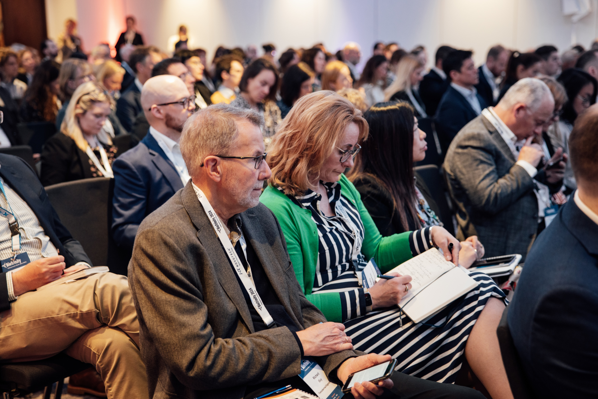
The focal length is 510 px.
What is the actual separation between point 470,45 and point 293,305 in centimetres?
1165

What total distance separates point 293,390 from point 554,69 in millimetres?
6449

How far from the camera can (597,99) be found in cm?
441

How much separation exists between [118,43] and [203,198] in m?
14.3

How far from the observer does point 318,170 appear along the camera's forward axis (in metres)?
2.02

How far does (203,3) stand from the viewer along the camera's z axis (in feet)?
47.4

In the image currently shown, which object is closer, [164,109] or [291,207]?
[291,207]

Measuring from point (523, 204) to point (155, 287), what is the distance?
2348 millimetres

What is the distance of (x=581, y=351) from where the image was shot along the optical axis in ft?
3.46

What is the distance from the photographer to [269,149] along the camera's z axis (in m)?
2.09

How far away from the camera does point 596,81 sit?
416 cm

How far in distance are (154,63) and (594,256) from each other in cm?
552

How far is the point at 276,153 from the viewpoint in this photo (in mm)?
2051

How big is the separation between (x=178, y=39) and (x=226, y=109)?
13418 millimetres

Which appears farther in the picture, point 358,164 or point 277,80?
point 277,80

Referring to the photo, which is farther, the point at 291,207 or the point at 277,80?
the point at 277,80

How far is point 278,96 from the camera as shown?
6266 mm

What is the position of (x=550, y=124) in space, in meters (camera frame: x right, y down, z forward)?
(1.85, -0.55, 3.75)

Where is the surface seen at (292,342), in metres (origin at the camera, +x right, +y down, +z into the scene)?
(-0.02, 0.41, 1.46)

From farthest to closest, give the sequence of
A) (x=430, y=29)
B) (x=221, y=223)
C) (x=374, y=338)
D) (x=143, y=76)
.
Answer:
(x=430, y=29) > (x=143, y=76) > (x=374, y=338) > (x=221, y=223)

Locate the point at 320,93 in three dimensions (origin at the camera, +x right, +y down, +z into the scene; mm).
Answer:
(89, -436, 2094)

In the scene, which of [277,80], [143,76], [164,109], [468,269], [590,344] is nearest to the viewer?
[590,344]

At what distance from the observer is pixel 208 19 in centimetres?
1445
